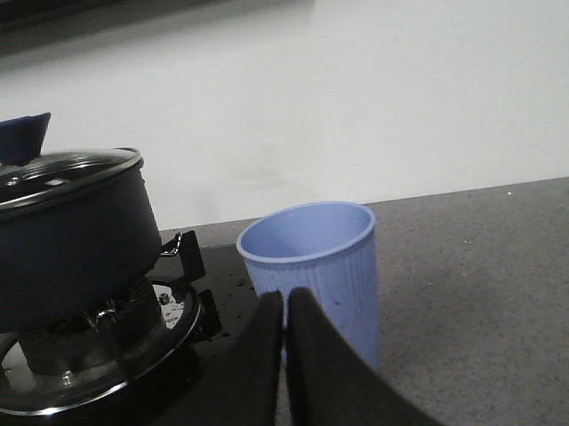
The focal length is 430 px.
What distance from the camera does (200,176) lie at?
62.7 cm

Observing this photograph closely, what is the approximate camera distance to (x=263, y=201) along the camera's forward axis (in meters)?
0.628

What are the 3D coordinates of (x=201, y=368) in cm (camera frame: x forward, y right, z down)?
(31.5, -6.2, 11.9)

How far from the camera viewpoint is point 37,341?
329 mm

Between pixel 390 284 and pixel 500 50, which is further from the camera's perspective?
pixel 500 50

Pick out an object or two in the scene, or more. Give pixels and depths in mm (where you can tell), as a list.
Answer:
- pale blue ribbed cup (311, 266): 219 mm
- glass lid (62, 170)
- pot (71, 239): 277 mm

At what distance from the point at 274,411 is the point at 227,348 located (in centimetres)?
28.3

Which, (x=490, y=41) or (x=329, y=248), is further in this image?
(x=490, y=41)

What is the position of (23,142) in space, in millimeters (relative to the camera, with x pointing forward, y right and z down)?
(312, -188, -44)

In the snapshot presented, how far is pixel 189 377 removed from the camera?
0.308 metres

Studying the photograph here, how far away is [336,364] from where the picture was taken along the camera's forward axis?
0.077 metres

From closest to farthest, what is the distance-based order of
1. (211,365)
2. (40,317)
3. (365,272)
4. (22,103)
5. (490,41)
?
(365,272) < (40,317) < (211,365) < (490,41) < (22,103)

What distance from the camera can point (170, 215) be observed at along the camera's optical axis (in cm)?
65.6

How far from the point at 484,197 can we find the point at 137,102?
465 millimetres

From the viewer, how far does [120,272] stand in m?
0.303

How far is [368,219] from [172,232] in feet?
1.453

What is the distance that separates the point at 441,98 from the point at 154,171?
40.5 centimetres

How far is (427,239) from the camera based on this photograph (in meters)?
0.448
